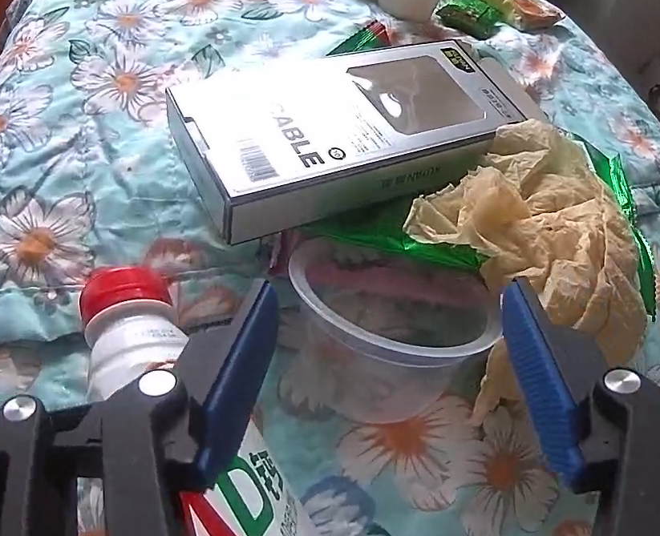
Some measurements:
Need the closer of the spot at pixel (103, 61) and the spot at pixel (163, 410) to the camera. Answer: the spot at pixel (163, 410)
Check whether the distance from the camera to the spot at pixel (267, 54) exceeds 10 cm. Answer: yep
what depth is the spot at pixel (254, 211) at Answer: 18.7 cm
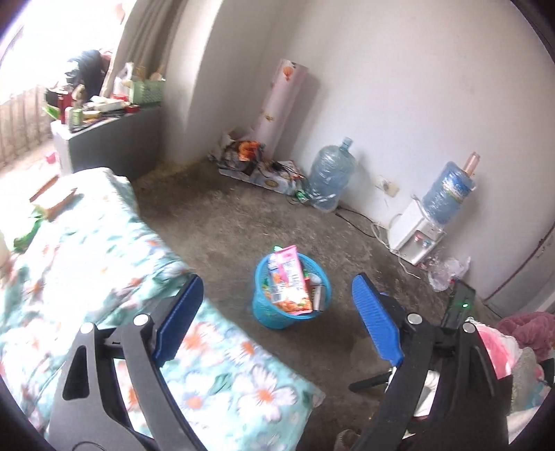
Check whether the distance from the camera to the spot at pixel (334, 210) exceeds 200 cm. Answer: nope
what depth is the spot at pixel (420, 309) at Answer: 103.3 cm
